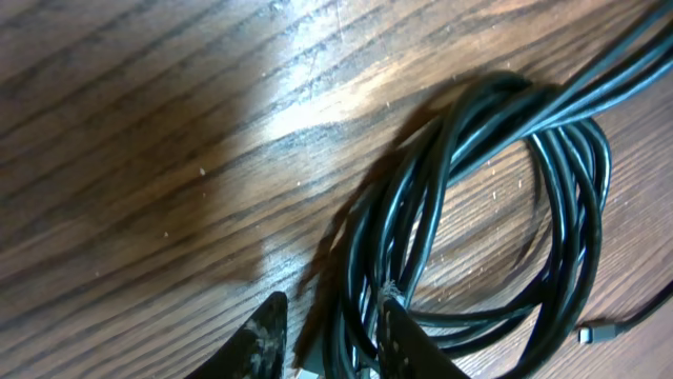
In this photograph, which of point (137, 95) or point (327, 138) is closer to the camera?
point (137, 95)

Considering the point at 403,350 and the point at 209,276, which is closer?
the point at 403,350

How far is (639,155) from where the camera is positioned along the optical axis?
158 millimetres

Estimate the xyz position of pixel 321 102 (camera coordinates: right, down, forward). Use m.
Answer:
(-0.004, -0.024, 0.093)

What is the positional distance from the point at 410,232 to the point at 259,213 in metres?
0.048

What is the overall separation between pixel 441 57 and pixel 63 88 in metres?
0.096

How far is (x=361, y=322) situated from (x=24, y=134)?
0.102 m

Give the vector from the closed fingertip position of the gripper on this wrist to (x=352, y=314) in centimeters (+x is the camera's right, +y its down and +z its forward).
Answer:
(0.6, 0.7, 1.6)

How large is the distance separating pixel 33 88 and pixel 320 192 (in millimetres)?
69

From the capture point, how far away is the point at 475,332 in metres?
0.147

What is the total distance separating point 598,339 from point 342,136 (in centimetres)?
20.9

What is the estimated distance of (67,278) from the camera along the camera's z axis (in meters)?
0.085

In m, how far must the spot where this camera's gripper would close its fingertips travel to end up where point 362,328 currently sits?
0.023

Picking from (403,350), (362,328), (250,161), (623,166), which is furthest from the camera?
(623,166)

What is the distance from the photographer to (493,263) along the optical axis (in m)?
0.146

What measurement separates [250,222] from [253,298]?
0.087ft

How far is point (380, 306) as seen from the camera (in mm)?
90

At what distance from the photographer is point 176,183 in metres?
0.086

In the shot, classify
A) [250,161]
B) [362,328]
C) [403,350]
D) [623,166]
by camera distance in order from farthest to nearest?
1. [623,166]
2. [362,328]
3. [250,161]
4. [403,350]

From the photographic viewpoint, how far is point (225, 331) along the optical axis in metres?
0.107

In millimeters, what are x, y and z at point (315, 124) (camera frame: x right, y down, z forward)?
(-6, -18, 95)

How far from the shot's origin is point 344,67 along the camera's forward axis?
0.092m

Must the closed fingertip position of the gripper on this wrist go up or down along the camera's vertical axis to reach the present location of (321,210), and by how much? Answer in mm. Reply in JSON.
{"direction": "up", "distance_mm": 28}

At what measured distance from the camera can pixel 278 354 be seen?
0.084 meters

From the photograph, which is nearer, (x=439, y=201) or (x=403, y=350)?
(x=403, y=350)

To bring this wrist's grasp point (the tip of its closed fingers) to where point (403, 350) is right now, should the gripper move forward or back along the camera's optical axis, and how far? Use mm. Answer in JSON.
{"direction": "back", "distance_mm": 31}

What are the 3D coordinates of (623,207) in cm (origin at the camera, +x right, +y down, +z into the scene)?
(14.3, 0.9, 16.9)
